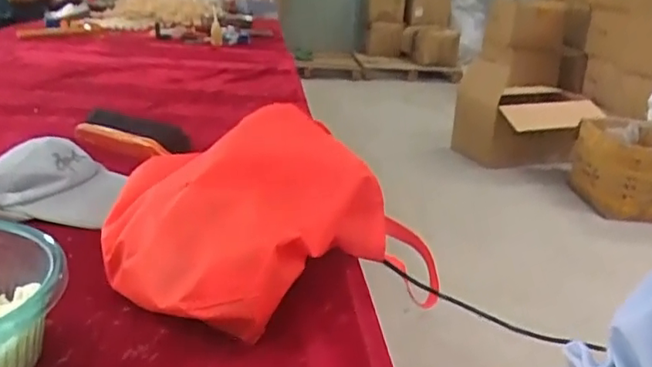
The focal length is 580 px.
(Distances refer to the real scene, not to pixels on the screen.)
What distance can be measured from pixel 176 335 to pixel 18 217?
0.950 feet

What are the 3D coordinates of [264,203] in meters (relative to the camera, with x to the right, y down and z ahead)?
(-0.062, 0.020, 0.576)

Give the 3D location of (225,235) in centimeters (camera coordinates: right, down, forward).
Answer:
(-9.0, 4.7, 51.8)

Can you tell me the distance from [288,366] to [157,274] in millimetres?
137

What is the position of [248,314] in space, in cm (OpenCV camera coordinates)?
(-6.6, 11.1, 49.0)

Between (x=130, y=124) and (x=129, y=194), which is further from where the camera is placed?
(x=130, y=124)

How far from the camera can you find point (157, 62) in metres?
1.815

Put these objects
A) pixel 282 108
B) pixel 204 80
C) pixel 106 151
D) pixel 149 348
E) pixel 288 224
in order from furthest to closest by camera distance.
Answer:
pixel 204 80, pixel 106 151, pixel 282 108, pixel 288 224, pixel 149 348

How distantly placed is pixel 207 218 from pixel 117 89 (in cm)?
79.1

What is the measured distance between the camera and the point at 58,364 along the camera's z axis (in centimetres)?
45.2

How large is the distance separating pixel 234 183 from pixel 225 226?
0.180 ft

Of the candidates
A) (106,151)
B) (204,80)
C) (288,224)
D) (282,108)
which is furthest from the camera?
(204,80)

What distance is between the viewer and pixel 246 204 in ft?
1.841

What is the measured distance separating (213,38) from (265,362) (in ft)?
7.210

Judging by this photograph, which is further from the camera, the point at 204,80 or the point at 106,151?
the point at 204,80

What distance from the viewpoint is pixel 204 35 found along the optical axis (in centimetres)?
248.5

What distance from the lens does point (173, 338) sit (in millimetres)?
505

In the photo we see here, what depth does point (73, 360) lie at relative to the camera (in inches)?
18.14

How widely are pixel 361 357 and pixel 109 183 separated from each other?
1.493ft

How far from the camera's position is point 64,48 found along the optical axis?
1870mm

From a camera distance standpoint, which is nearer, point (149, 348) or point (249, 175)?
point (149, 348)

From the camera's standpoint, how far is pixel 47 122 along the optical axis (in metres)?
1.057

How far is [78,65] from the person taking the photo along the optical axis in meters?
1.729
